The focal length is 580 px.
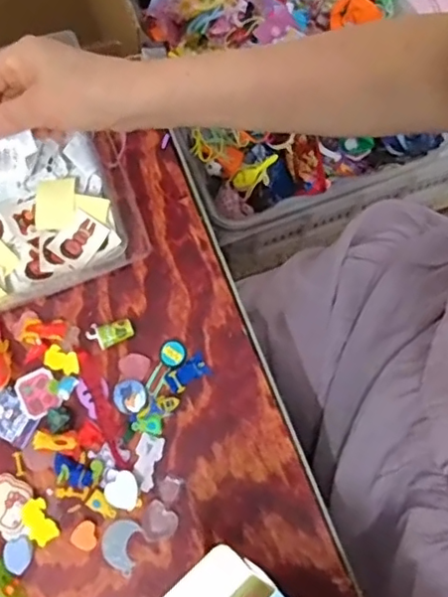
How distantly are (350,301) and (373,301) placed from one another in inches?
0.89

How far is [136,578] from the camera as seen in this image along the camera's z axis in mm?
417

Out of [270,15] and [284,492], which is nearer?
[284,492]

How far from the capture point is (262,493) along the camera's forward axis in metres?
0.43

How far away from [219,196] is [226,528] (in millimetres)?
399

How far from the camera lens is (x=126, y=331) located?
1.444ft

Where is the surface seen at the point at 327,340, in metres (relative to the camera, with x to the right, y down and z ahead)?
(0.089, 0.035, 0.518)

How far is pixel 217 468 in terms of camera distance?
1.415 ft

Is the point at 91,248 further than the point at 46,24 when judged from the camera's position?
No

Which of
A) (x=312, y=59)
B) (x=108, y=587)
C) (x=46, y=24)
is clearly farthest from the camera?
(x=46, y=24)

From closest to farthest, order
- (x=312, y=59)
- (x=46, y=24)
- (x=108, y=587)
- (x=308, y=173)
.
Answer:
(x=312, y=59), (x=108, y=587), (x=308, y=173), (x=46, y=24)

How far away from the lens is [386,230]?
22.86 inches

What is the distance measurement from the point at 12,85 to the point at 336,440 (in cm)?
36.4

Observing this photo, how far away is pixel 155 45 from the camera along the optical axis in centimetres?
71.0

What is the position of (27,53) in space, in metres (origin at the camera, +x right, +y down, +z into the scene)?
(-0.124, -0.155, 0.348)

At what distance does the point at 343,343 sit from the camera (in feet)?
1.69

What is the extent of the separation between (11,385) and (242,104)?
0.26 meters

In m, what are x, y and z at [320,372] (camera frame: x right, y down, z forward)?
(0.082, 0.061, 0.517)

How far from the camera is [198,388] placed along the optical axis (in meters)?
0.45

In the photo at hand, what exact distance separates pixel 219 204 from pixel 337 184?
0.469 ft

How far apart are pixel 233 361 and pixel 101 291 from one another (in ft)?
0.38

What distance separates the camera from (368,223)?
1.934ft

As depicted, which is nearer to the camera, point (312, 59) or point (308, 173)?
point (312, 59)
